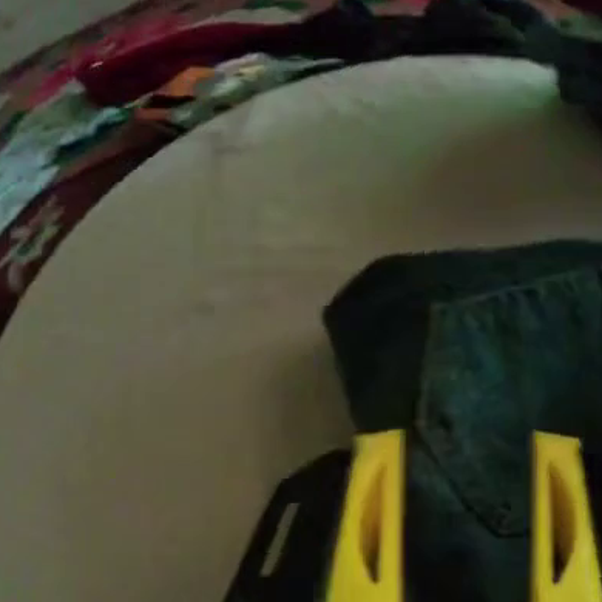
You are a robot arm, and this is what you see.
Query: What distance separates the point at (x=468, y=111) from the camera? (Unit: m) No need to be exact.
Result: About 0.56m.
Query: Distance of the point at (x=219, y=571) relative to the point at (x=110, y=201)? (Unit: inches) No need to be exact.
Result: About 20in.
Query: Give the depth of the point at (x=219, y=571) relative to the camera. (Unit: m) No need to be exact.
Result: About 0.27m.
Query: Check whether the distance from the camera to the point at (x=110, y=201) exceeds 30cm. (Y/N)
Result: Y.
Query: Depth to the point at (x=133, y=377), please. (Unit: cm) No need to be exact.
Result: About 40cm.
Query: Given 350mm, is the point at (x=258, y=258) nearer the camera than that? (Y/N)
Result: N.
